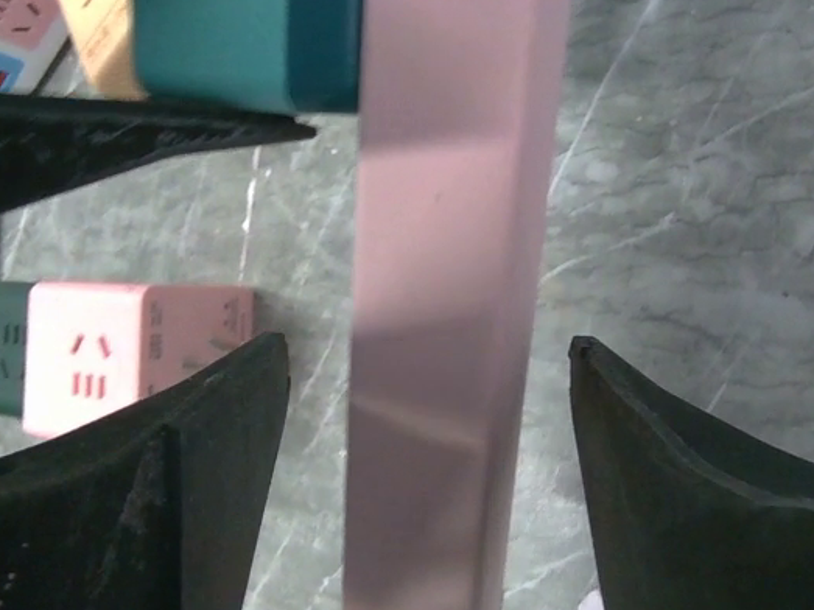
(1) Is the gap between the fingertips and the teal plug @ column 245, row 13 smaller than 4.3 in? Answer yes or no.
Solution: Yes.
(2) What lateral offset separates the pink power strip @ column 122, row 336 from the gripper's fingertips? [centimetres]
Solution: 10.9 cm left.
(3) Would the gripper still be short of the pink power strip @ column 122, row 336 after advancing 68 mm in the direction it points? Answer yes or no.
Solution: No.
